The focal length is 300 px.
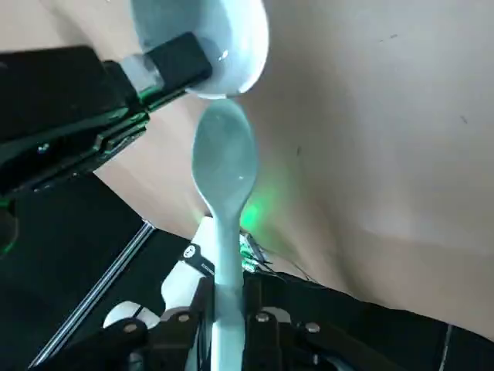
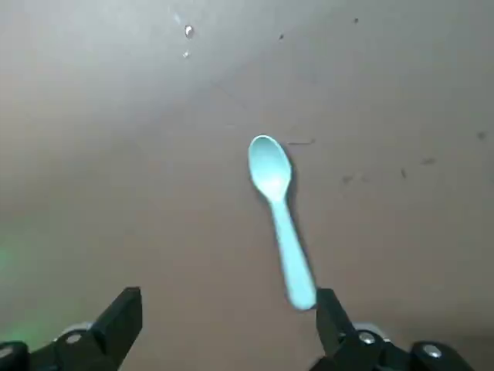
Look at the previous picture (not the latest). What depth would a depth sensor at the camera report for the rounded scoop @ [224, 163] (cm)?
15.0 cm
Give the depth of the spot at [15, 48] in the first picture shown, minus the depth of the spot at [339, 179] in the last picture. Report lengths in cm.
41.2 cm
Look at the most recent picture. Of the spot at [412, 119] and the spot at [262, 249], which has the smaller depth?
The spot at [412, 119]
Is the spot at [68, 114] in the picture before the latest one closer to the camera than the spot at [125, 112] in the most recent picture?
Yes
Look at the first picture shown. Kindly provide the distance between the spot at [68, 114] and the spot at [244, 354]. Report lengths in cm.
14.6 cm
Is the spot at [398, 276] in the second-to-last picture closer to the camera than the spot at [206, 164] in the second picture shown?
No
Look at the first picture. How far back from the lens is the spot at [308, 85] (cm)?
33.6 cm
